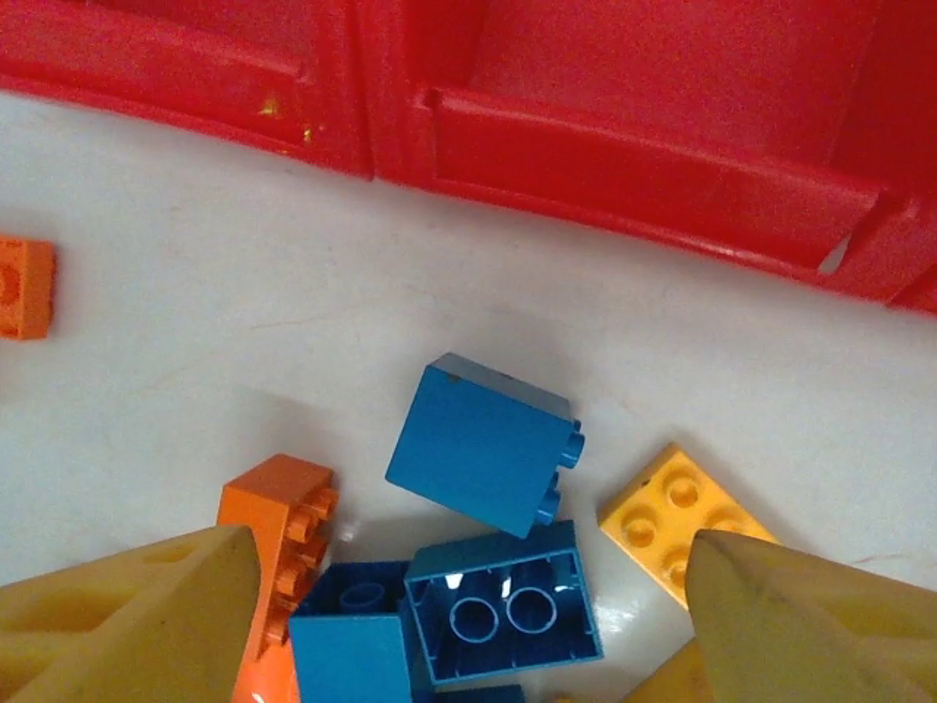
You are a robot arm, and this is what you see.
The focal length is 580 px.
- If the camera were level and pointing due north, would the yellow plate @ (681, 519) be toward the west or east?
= east
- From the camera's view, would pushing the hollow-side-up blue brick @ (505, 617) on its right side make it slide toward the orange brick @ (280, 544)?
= yes
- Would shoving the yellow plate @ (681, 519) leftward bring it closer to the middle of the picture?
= yes
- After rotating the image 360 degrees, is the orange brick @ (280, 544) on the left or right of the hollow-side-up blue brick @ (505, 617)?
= left
